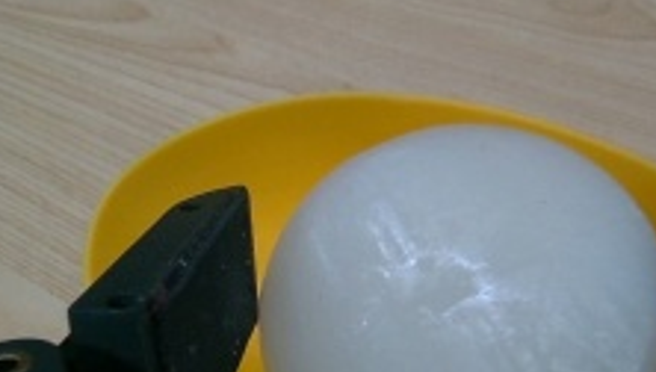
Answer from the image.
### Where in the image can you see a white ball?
(x=471, y=329)

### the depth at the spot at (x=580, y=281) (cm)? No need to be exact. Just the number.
7

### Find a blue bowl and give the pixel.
blue bowl not visible

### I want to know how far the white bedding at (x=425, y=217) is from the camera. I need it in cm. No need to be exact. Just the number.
not in frame

